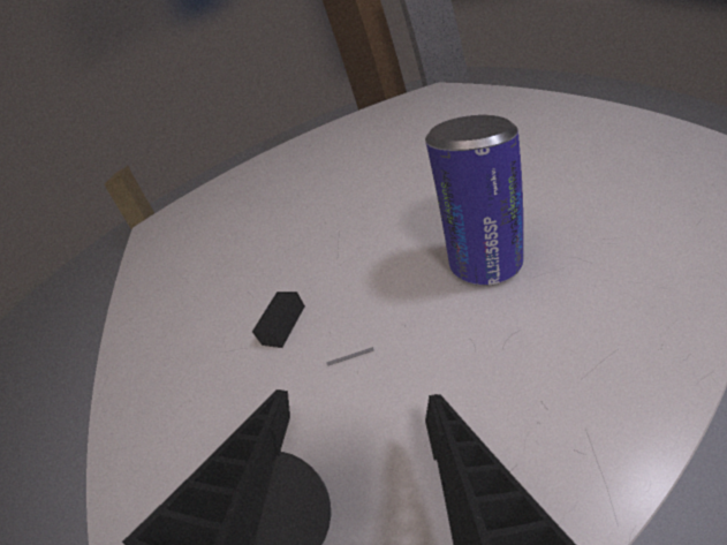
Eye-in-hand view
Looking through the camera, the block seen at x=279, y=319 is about 28 centimeters away.
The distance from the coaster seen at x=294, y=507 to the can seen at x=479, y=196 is 23 centimeters.
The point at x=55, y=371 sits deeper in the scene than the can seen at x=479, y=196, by 134 centimeters.
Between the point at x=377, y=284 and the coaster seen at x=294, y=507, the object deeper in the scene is the point at x=377, y=284.
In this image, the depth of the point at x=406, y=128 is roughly 65 centimeters.
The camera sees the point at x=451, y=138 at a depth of 20 centimeters.
